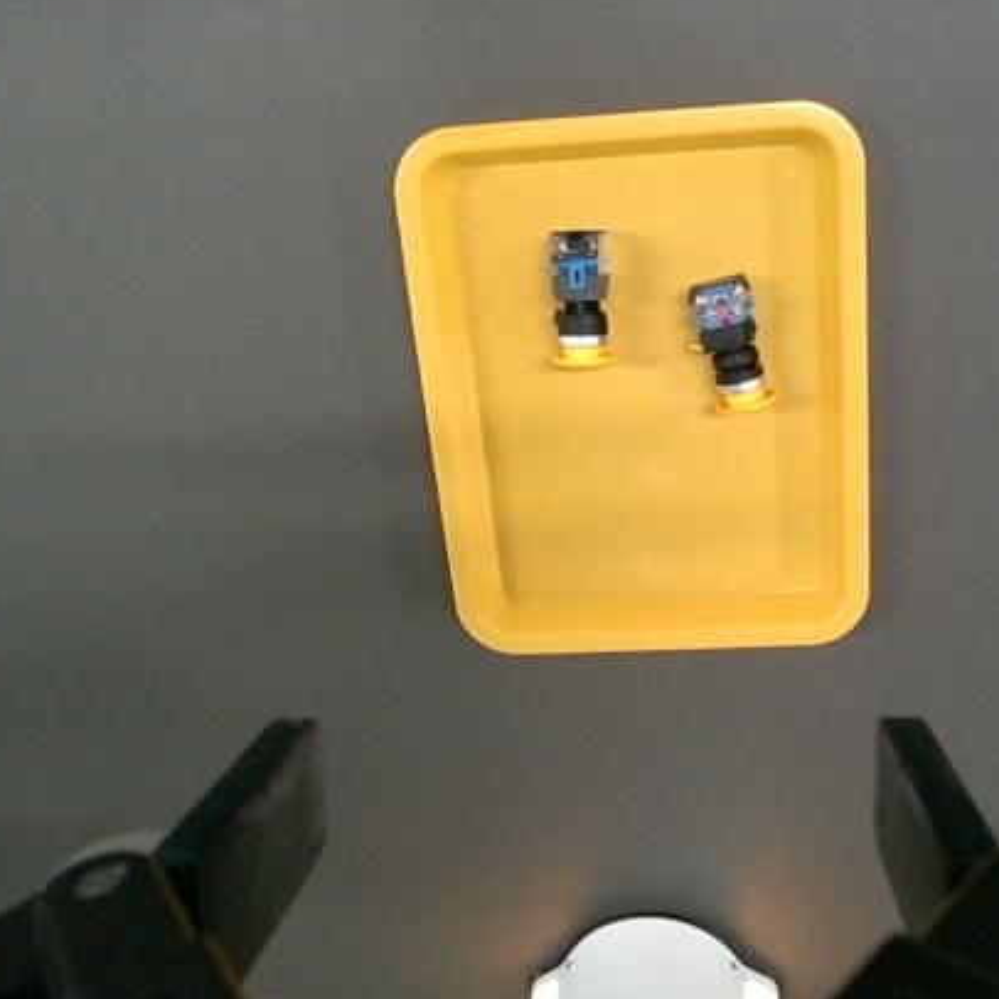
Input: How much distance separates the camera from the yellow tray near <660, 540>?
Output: Approximately 0.626 metres.
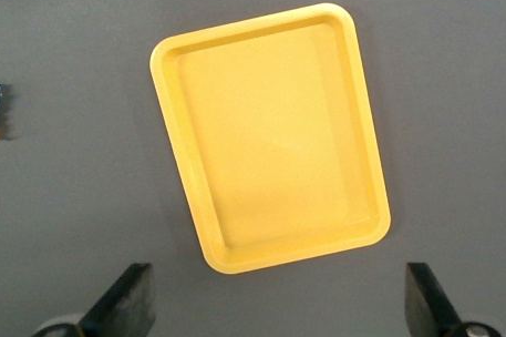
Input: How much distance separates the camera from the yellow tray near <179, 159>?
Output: Approximately 0.570 metres.
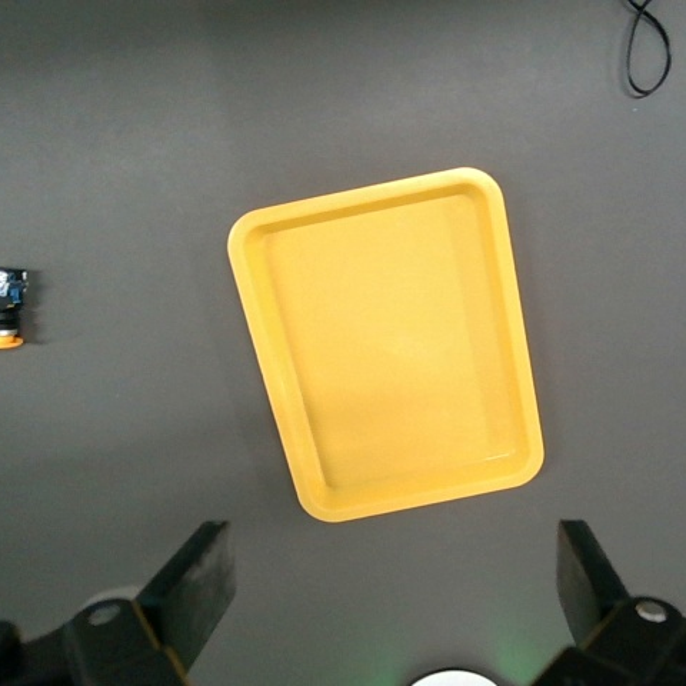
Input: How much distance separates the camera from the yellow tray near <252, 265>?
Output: Approximately 0.534 metres.
